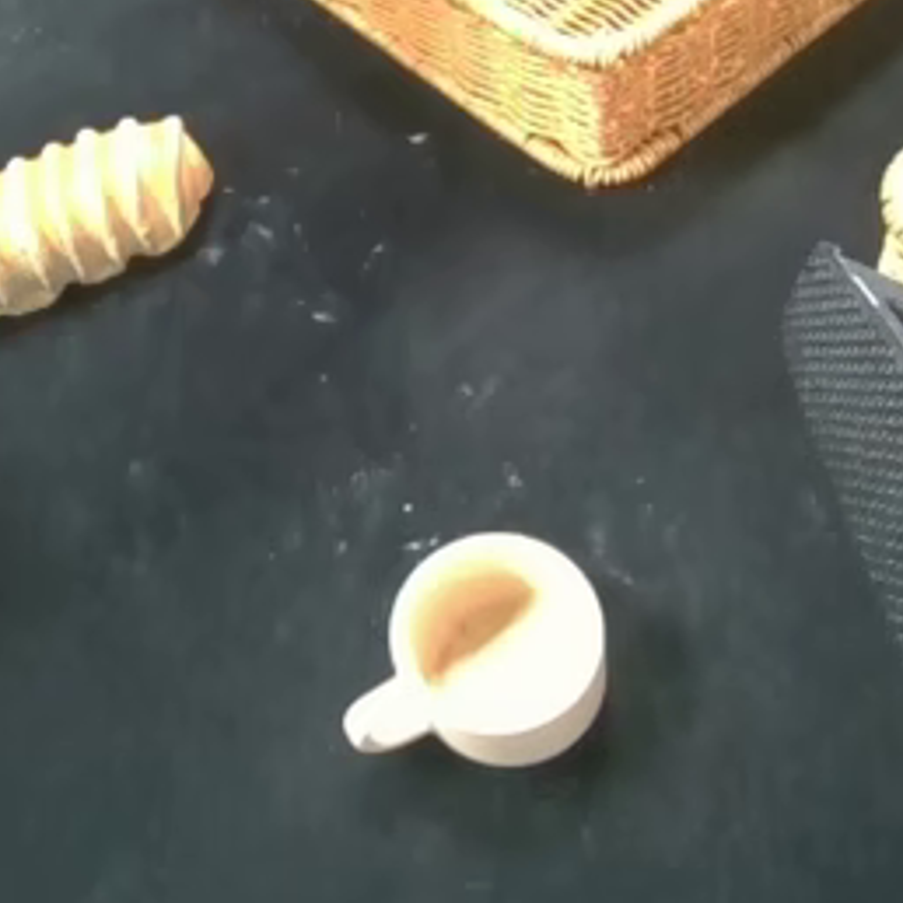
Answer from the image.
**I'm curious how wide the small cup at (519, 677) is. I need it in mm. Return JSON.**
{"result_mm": 57}

